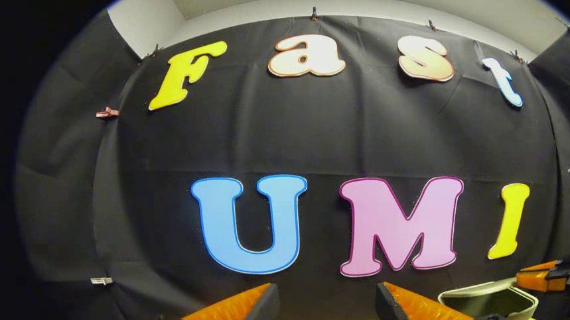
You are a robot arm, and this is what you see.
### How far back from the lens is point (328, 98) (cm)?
It's roughly 55.0 cm from the lens.

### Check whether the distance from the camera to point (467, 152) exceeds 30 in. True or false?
false

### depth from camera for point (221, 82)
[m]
Approximately 0.630 m.

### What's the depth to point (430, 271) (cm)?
Roughly 42.2 cm.

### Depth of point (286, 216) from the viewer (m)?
That's 0.507 m.

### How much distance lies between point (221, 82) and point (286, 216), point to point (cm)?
Best guess: 50.7 cm.

